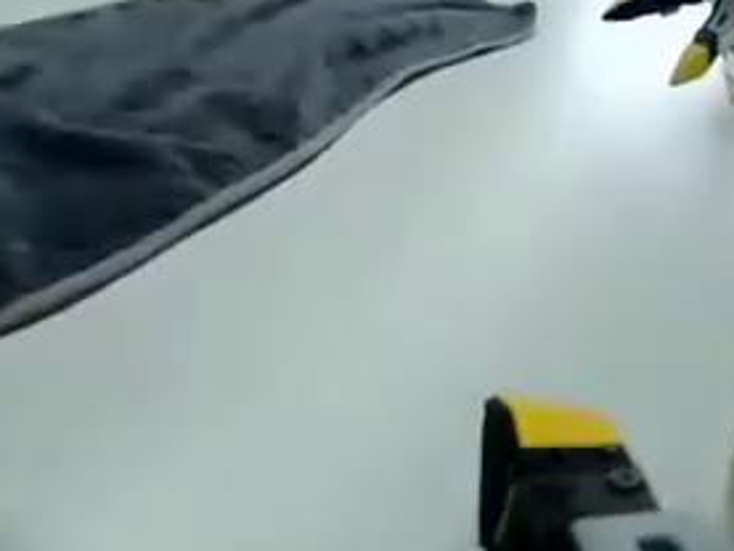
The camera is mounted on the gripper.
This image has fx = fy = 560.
(1) I'd like the distance from the camera to the grey towel at (102, 112).
Solution: I'd say 28.4 centimeters.
(2) I'd like the distance from the camera to the point at (210, 176).
Solution: I'd say 26.3 centimeters.
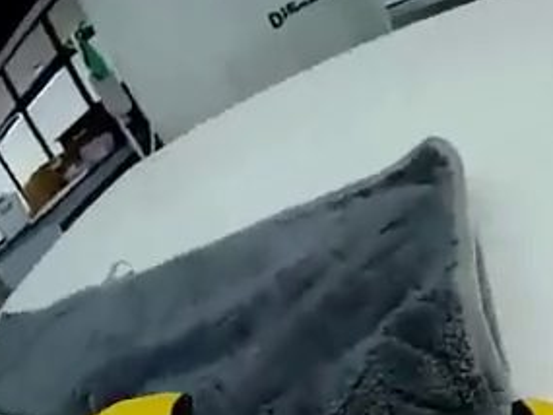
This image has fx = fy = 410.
(3) I'd like the distance from the camera to the point at (45, 251).
Solution: I'd say 229.6 centimeters.
(4) I'd like the distance from the camera to the point at (231, 115).
Solution: I'd say 91.7 centimeters.
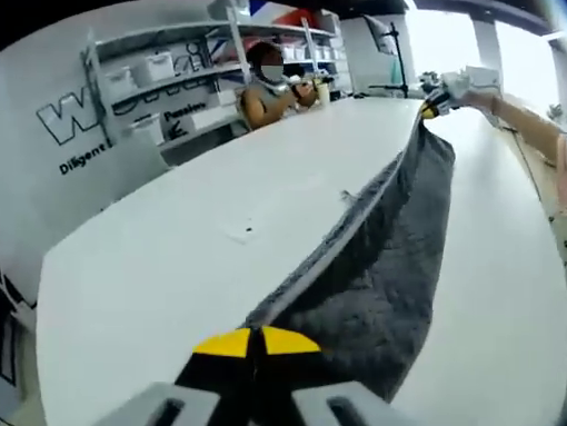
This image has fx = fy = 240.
(5) I'd like the distance from the camera to the point at (366, 56).
Solution: I'd say 462.3 centimeters.
(6) I'd like the distance from the camera to the grey towel at (384, 277).
Solution: I'd say 25.0 centimeters.
